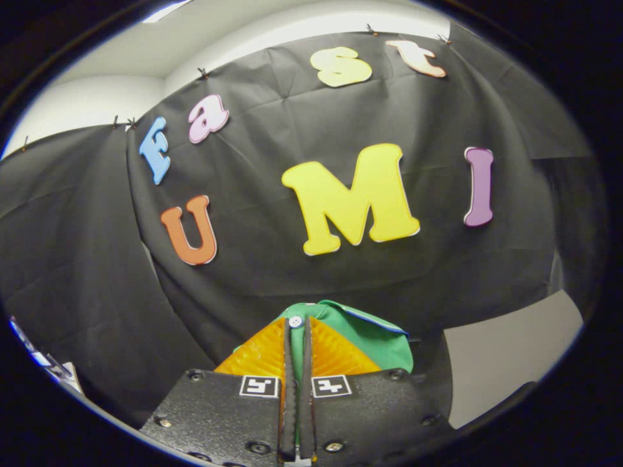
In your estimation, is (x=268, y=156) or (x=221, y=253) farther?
(x=221, y=253)

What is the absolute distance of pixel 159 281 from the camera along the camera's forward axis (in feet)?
2.59

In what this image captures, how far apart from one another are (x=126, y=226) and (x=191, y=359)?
815 mm

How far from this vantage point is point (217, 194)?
703 mm

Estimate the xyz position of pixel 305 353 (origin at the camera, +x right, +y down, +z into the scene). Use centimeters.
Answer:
(-0.2, 7.6, 9.7)

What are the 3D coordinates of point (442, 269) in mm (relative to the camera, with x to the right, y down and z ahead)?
(445, 137, 598)

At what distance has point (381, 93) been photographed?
1.617 feet

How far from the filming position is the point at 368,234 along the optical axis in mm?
621

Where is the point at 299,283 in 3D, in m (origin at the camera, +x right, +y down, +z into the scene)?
(-0.041, 0.198, 0.711)

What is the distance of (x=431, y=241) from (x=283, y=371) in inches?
25.35

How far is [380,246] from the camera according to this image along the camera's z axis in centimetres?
62.4

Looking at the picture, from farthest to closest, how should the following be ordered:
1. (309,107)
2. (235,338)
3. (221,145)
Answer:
(235,338), (221,145), (309,107)

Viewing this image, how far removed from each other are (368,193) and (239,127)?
519mm

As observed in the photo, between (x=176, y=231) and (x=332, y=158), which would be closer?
(x=332, y=158)

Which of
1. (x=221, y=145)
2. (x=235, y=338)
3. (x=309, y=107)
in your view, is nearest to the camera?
(x=309, y=107)

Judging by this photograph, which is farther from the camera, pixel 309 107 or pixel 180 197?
pixel 180 197

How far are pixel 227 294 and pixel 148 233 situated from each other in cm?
49.8

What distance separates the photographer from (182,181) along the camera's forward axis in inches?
28.53

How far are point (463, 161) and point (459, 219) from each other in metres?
0.22

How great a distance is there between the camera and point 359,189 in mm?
591

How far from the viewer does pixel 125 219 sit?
2.191ft

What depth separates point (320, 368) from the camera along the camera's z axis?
84 mm

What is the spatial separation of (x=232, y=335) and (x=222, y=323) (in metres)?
0.10
